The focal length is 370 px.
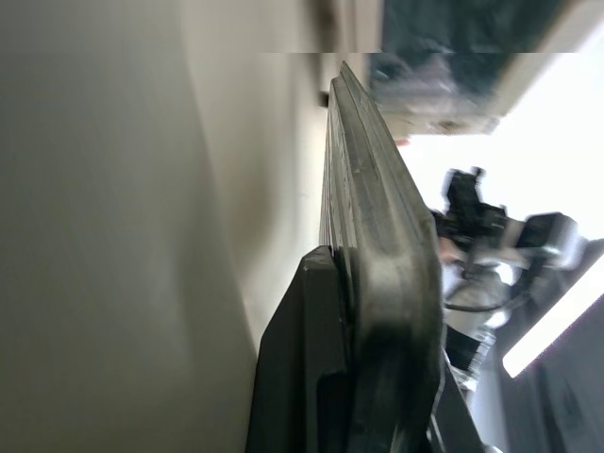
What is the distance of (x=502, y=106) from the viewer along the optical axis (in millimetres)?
347

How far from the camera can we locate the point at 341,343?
6.3cm

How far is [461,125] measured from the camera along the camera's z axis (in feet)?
1.244

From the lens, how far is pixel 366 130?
0.271 ft

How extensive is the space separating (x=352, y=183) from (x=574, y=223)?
1.167 feet

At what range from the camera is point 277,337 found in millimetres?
67

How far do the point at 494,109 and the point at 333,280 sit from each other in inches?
14.01

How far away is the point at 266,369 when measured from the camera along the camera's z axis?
0.063m

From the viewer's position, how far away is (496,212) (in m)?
0.374

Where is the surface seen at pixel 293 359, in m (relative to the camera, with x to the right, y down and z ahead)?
(-0.001, 0.023, 0.064)

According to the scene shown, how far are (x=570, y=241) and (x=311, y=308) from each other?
36.4cm

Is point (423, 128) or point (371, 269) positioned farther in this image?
point (423, 128)

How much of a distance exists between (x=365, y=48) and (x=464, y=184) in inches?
7.33

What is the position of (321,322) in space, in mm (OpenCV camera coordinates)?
(3, 17, 65)

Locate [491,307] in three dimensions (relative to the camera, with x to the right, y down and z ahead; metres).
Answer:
(0.207, 0.087, 0.404)

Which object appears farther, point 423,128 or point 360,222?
point 423,128

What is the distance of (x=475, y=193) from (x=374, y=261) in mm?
370

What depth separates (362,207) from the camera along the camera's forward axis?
65mm

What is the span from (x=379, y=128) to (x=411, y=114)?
326 mm

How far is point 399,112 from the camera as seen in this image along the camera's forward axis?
0.380 meters
